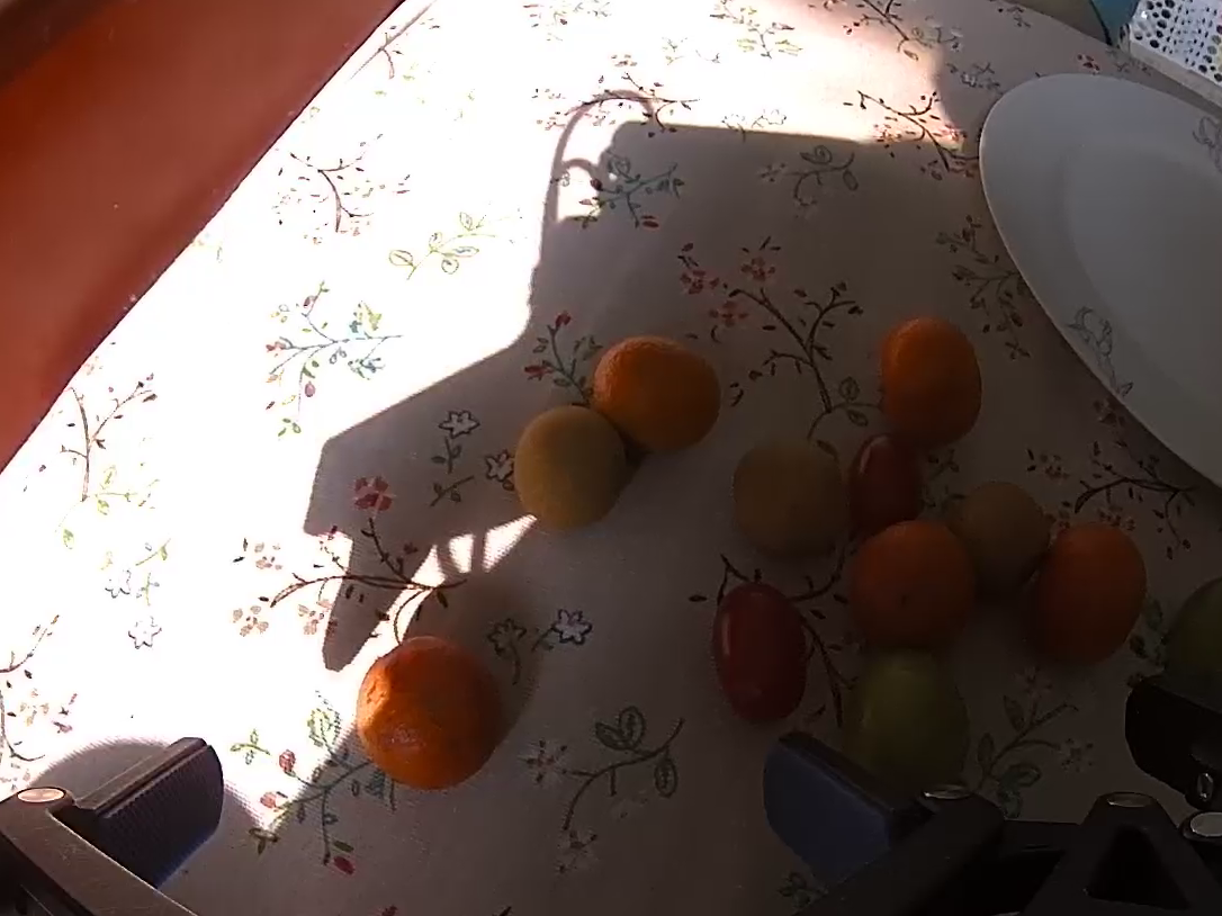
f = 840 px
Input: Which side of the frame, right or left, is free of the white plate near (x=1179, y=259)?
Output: left
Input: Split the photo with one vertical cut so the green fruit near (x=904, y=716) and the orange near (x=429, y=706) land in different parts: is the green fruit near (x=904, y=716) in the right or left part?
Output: right
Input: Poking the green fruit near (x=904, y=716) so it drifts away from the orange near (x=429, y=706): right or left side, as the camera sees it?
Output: left
